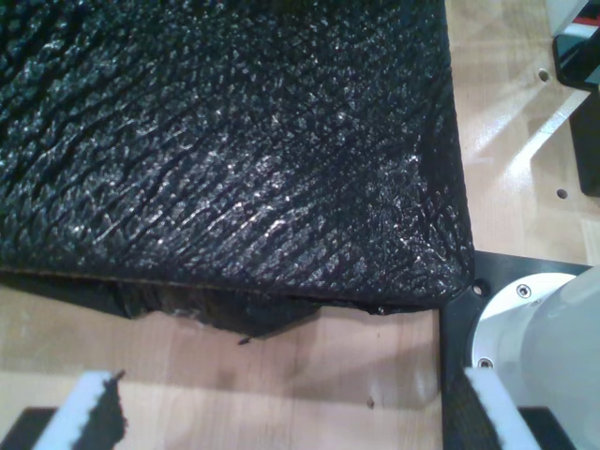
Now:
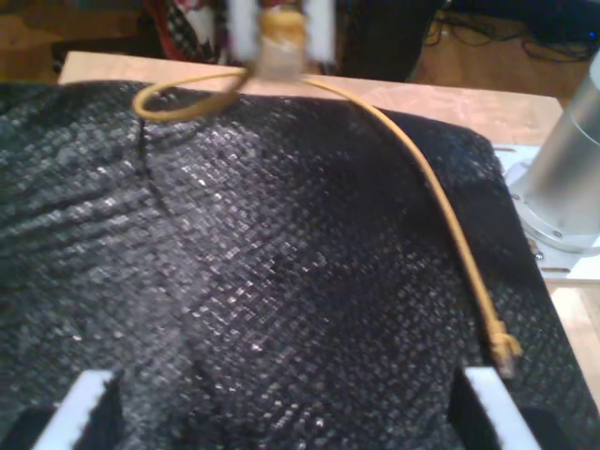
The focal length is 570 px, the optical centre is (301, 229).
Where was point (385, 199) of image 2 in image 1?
out of view
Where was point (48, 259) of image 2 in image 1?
out of view
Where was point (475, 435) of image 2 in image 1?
on the gripper
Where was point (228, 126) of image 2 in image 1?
out of view
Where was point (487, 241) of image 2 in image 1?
out of view
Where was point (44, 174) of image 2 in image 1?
out of view
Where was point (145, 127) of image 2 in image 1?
out of view
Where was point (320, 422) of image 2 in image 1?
out of view
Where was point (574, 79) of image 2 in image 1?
out of view
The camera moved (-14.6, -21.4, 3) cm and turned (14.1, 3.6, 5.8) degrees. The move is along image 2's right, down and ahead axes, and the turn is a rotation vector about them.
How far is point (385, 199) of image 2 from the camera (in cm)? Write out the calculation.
Match in image 1: out of view, so can't triangulate
Depth by eye ≈ 46.6 cm
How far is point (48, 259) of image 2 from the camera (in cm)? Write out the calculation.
Match in image 1: out of view, so can't triangulate
Depth by eye ≈ 38.6 cm
